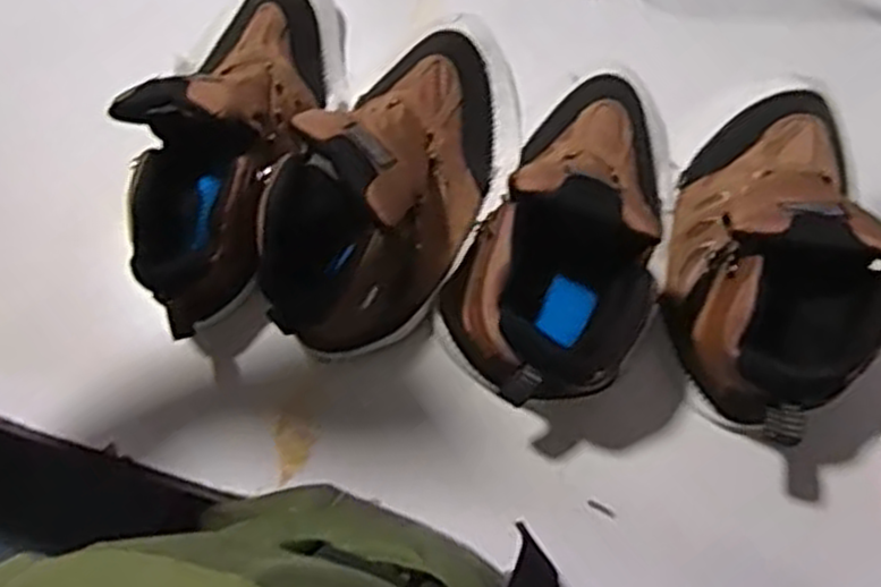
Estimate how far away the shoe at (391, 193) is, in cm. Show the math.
Opposite edges: (454, 27), (312, 354)
Actual size across the view ≈ 26.2 cm
Size in pixels = √((454 - 312)² + (354 - 27)²) = 357 px
Focal length ≈ 850 px
Distance = focal length · actual size / size in pixels = 850 · 26.2 / 357 = 62.4 cm
